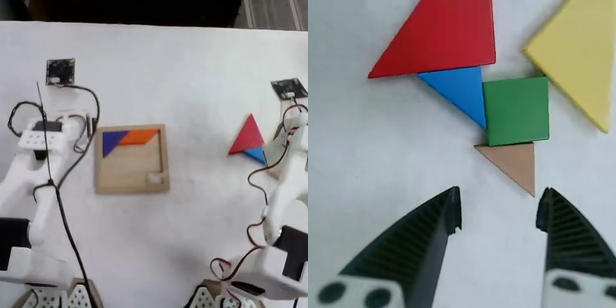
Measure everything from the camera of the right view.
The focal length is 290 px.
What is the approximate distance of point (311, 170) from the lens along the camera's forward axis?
0.579 feet

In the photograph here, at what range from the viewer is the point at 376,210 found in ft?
0.60

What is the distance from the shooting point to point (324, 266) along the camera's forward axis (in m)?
0.20

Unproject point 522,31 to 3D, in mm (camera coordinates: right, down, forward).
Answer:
(32, -65, 154)

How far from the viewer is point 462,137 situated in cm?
16.5

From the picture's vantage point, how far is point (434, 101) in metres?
0.16

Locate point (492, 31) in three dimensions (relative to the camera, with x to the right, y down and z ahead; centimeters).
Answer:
(1.6, -6.2, 14.6)

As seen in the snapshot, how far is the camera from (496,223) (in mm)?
182

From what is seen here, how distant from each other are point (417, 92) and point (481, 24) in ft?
0.16

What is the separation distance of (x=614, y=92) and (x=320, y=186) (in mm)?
183

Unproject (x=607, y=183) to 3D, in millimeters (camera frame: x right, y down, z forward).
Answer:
(92, 19, 180)

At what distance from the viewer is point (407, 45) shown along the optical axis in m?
0.15

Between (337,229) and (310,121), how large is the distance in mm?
73

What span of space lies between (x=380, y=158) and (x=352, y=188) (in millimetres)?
28

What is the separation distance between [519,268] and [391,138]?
0.403 feet

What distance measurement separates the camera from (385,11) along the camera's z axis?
148mm

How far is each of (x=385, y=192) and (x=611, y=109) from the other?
143mm

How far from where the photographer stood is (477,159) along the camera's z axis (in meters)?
0.17
